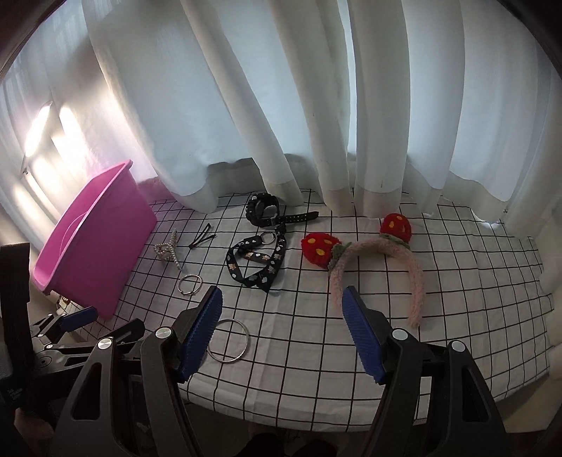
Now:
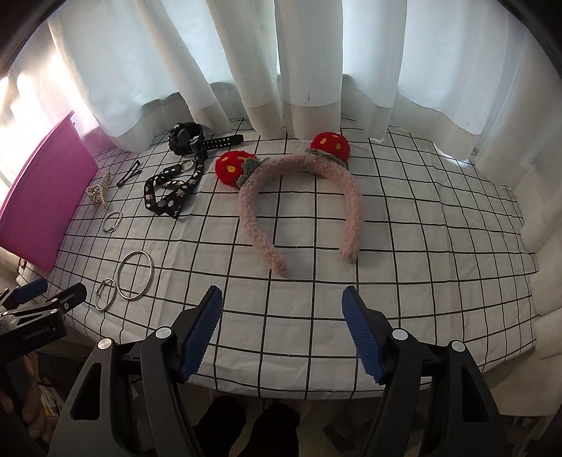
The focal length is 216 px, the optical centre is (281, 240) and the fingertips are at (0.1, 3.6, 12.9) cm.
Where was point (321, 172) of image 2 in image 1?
[391, 253]
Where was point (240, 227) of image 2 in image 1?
[330, 302]
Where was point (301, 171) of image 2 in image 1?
[374, 252]
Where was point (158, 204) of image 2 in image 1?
[248, 277]
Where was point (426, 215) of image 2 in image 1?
[467, 282]
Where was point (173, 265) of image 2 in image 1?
[271, 335]
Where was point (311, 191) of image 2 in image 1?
[383, 269]
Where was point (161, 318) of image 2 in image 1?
[262, 378]
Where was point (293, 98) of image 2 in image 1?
[367, 184]
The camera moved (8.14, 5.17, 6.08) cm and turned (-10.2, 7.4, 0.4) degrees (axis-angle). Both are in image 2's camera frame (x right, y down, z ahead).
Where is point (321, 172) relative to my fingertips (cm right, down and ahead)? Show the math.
Match in image 1: (391, 253)
Lens distortion: too large to triangulate
Estimated depth ≈ 27.3 cm
Right of the camera ≈ 5.3 cm
Down from the camera ≈ -8.9 cm
Offset = (right, down, depth) − fingertips = (5.3, -8.9, 27.3) − (0.1, 3.6, 12.9) = (5.2, -12.5, 14.4) cm
Between the fingers? no
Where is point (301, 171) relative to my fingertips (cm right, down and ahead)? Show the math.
Match in image 1: (374, 252)
Lens distortion: too large to triangulate
Estimated depth ≈ 28.6 cm
Right of the camera ≈ 2.7 cm
Down from the camera ≈ -9.4 cm
Offset = (right, down, depth) − fingertips = (2.7, -9.4, 28.6) − (0.1, 3.6, 12.9) = (2.6, -13.0, 15.7) cm
Between the fingers? no
